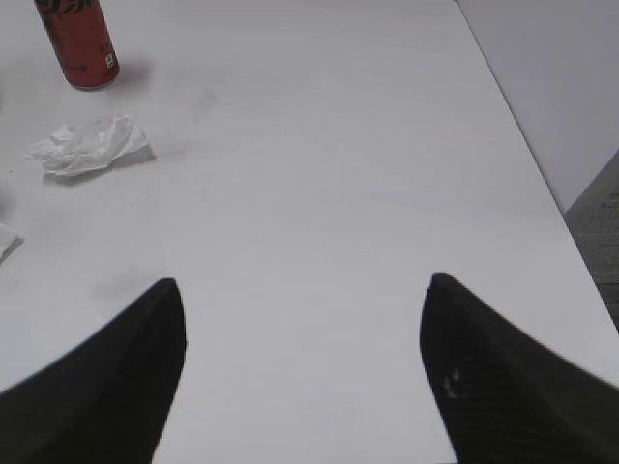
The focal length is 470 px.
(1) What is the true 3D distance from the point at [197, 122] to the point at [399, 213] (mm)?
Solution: 238mm
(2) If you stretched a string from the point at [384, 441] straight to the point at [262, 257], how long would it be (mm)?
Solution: 171mm
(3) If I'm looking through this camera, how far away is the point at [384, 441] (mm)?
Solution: 322mm
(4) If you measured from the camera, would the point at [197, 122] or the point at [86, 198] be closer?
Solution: the point at [86, 198]
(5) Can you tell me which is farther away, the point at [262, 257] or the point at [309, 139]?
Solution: the point at [309, 139]
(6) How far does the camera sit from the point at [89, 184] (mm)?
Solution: 451mm
